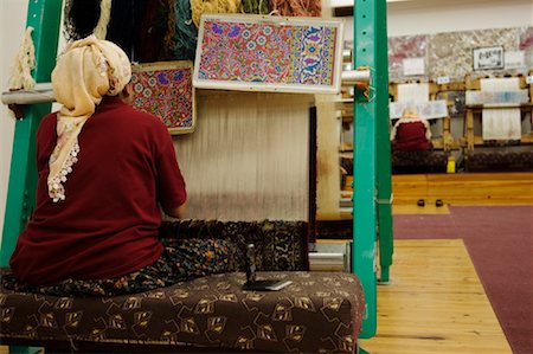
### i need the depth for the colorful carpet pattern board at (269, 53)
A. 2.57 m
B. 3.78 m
B.

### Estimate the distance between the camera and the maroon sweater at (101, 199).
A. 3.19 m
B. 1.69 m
A.

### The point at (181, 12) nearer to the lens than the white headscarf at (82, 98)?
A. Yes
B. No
B.

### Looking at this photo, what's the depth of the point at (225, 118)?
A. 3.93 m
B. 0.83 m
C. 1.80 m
A.

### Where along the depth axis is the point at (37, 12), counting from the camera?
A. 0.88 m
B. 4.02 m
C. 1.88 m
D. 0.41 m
B.

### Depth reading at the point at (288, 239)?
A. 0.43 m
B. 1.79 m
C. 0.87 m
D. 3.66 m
D.

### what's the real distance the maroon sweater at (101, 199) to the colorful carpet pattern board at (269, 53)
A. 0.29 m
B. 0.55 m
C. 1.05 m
C.

